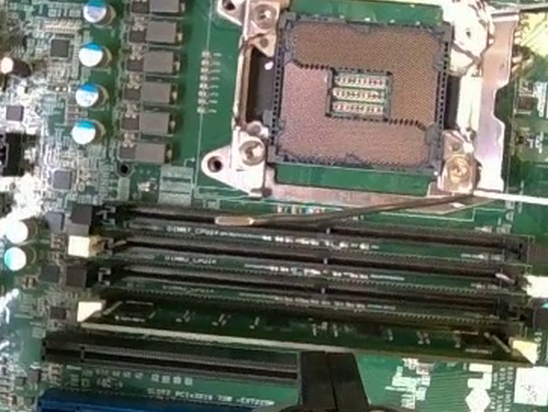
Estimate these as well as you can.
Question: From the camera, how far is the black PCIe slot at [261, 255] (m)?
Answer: The estimated depth of the black PCIe slot at [261, 255] from the camera is 0.204m.

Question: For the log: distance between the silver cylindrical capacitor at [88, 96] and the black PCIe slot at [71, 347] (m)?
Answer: A straight line from the silver cylindrical capacitor at [88, 96] to the black PCIe slot at [71, 347] would be 0.085m long.

